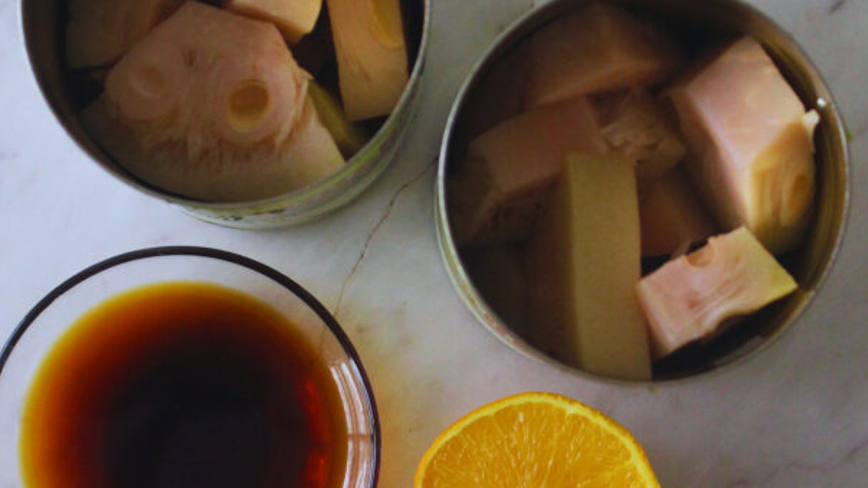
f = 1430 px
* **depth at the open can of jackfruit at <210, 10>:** 311 millimeters
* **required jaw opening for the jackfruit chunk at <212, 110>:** 52 millimeters
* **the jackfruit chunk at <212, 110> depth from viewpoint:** 311 millimeters
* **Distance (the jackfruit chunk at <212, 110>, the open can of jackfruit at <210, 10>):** 22 millimeters
